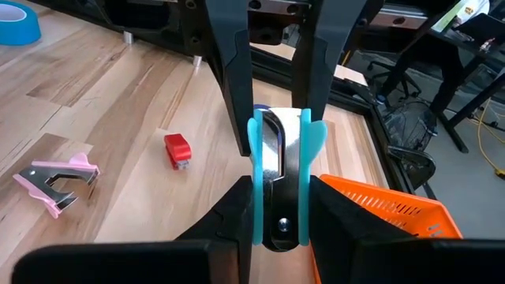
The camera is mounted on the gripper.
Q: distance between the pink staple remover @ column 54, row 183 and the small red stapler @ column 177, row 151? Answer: 4.0 inches
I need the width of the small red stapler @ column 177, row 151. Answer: 0.9 inches
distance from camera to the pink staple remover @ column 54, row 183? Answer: 8.1 inches
